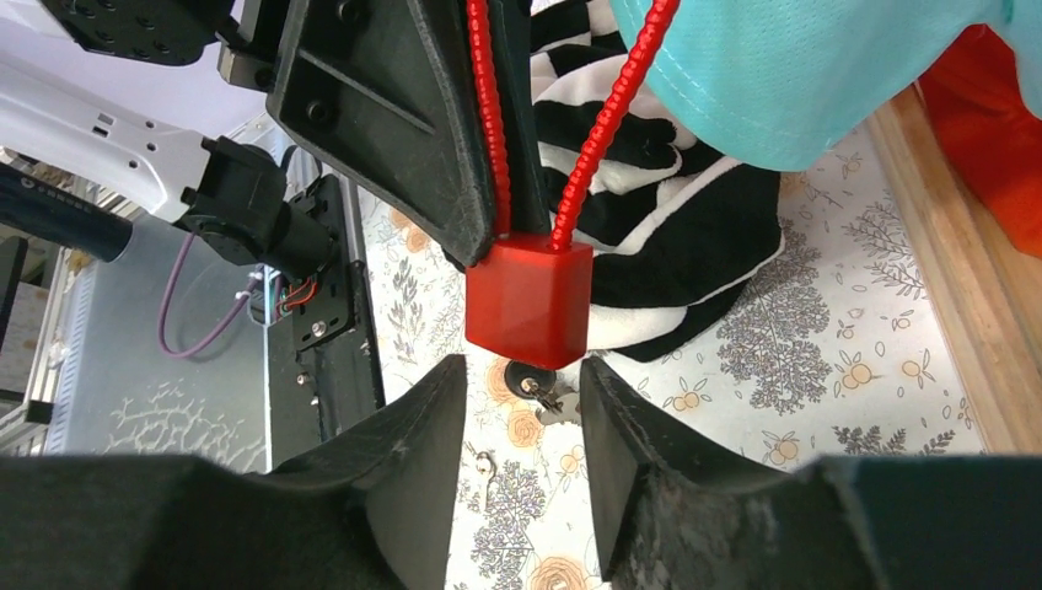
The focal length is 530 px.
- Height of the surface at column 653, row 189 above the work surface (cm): 7.0
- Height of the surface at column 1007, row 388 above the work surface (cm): 5.1
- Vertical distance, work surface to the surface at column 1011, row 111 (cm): 1.8
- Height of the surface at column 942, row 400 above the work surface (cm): 0.0
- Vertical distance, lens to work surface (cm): 34.6
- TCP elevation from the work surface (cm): 21.6
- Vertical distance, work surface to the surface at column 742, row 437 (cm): 0.0
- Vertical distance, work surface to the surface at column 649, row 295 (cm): 6.4
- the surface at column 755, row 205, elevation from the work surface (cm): 8.2
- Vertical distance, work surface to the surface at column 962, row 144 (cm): 2.2
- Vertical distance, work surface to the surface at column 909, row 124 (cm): 5.2
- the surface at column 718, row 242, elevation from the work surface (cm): 7.8
